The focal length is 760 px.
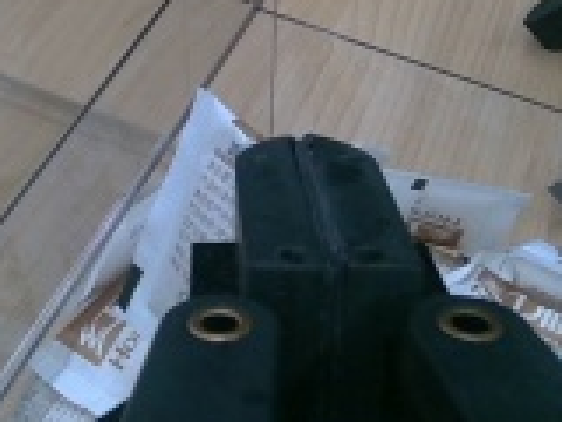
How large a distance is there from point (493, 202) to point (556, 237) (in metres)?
0.031

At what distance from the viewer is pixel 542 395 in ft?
0.215

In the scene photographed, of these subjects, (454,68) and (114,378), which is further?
(454,68)

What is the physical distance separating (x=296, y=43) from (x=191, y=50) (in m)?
0.034

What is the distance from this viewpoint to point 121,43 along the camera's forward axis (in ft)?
0.914

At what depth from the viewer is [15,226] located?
17.6 centimetres

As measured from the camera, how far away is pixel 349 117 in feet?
0.799

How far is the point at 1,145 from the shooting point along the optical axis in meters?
0.315

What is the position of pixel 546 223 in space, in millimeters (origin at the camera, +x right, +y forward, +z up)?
(83, 247, -3)

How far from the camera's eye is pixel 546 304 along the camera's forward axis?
219 millimetres

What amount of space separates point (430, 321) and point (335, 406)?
1.6 centimetres

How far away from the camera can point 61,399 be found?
21.6 cm

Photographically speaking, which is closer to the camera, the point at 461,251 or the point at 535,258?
the point at 535,258

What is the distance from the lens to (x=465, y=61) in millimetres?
352

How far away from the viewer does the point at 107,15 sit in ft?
0.876

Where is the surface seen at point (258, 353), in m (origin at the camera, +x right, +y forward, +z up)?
(-0.002, 0.069, -0.013)

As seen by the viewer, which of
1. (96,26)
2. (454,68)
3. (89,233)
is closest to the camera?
(89,233)

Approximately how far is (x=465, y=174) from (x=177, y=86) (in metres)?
0.096

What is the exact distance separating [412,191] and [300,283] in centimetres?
15.7

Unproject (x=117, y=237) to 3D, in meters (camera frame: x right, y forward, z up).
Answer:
(-0.046, 0.213, -0.007)

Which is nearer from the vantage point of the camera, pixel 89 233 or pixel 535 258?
pixel 89 233

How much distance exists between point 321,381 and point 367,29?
298 mm

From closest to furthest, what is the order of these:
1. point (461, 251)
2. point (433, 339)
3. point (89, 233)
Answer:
point (433, 339) < point (89, 233) < point (461, 251)
